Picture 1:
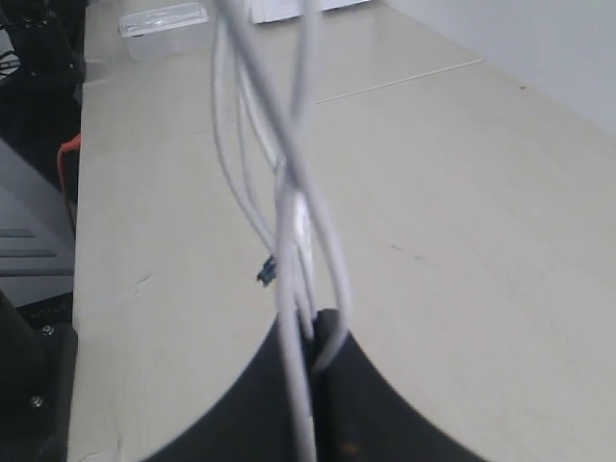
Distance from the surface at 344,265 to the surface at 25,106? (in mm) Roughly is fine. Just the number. 873
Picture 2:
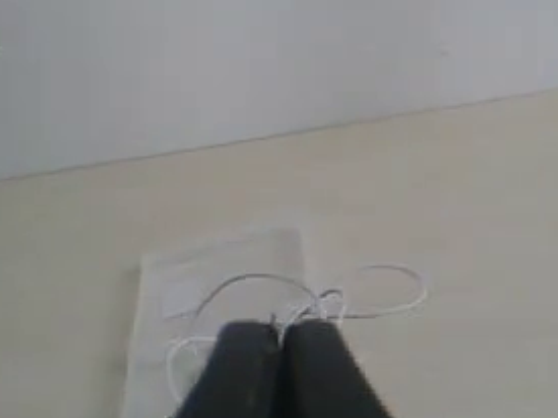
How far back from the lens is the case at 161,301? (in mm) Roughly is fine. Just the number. 636
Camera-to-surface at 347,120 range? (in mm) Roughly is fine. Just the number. 727
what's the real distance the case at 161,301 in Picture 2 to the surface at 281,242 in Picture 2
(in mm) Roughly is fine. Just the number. 85
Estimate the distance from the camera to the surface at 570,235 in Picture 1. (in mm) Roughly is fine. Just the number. 511
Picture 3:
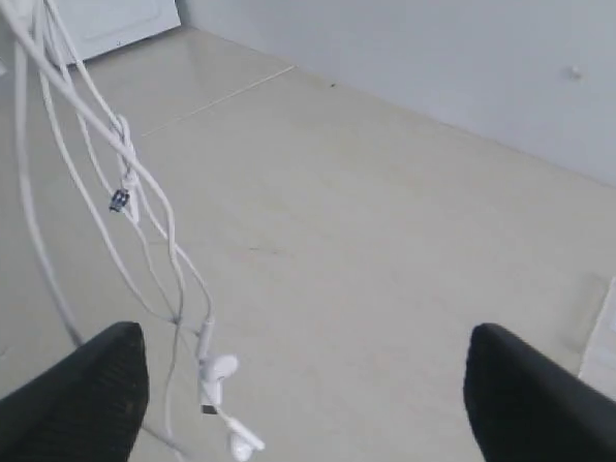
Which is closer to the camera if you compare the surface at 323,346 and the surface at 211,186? surface at 323,346
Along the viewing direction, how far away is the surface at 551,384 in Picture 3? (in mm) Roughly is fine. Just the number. 90
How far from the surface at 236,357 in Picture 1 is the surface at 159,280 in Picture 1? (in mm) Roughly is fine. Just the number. 141
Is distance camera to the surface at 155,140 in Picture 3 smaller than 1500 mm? yes
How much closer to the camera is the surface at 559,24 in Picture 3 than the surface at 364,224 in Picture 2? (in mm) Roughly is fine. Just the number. 102
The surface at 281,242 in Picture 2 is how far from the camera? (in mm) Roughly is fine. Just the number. 649
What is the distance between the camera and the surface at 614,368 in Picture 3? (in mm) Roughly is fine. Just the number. 426
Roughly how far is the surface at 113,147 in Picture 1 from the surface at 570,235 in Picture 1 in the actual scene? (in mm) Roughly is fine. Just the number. 643
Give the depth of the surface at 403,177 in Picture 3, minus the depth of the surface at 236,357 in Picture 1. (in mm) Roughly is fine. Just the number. 211
